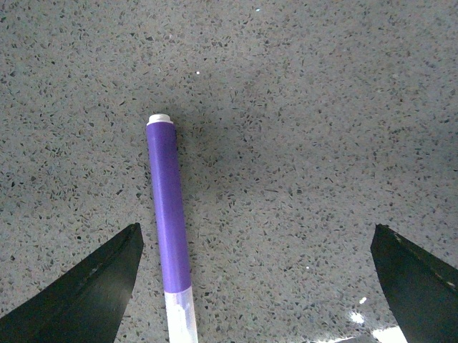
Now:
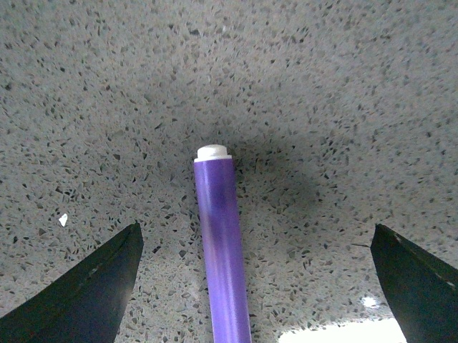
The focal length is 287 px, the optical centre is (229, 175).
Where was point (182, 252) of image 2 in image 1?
[138, 194]
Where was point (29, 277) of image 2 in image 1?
[22, 212]
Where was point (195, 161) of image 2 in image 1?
[147, 125]
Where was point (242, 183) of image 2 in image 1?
[183, 144]
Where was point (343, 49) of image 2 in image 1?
[255, 51]
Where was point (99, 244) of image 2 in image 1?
[76, 188]
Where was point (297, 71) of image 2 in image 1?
[222, 65]
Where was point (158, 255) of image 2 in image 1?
[120, 196]
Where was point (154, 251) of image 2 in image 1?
[117, 193]
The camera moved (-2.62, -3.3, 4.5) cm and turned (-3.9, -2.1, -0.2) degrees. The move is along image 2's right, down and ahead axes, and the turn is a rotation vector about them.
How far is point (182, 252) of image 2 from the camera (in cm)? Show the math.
Match in image 1: (138, 194)
Lens distortion: small
Corrected for the turn = (138, 194) rotated by (3.9, 2.1, 0.2) degrees = (150, 174)
Disparity in y = 174 - 252 = -78 px
Pixels from centre = 174 - 175 = -1 px
Depth = (focal length * move down - pixels from centre * move ahead) / disparity = (287 * (-3.3) - (-1) * 4.5) / (-78) = (-947.1 - (-4.5)) / (-78) = -942.6 / (-78) = 12.1 cm
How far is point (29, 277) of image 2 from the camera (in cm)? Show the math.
Match in image 1: (22, 212)
Lens distortion: small
Corrected for the turn = (22, 212) rotated by (3.9, 2.1, 0.2) degrees = (39, 191)
Disparity in y = 191 - 277 = -86 px
Pixels from centre = 191 - 175 = 16 px
Depth = (focal length * move down - pixels from centre * move ahead) / disparity = (287 * (-3.3) - 16 * 4.5) / (-86) = (-947.1 - 72) / (-86) = -1019.1 / (-86) = 11.8 cm
